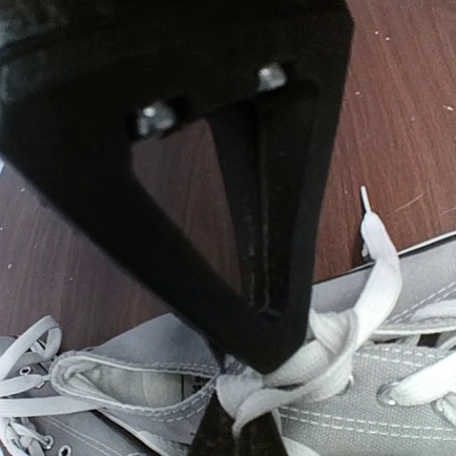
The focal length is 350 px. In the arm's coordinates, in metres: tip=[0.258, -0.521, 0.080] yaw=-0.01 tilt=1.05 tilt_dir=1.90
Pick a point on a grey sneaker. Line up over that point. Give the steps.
Grey sneaker: at (429, 359)
Going straight down, the gripper lands at: (308, 406)
Gap right in the picture ≈ 0.054 m
Gap up in the picture ≈ 0.008 m
Picture right, in the arm's axes = (cos(yaw), sin(yaw)) = (cos(-0.01), sin(-0.01)) = (1.000, -0.010)
Picture up, in the arm's axes = (-sin(yaw), cos(yaw)) = (0.010, 1.000)
Move = gap right · picture right + gap up · picture up = 0.054 · (1.000, -0.010) + 0.008 · (0.010, 1.000) = (0.054, 0.007) m
New position = tip + move = (0.258, -0.521) + (0.054, 0.007) = (0.312, -0.514) m
Length of the move = √(0.054² + 0.007²) = 0.054 m
Lined up to begin with (within 0.02 m)? 0.054 ≥ 0.02, so no
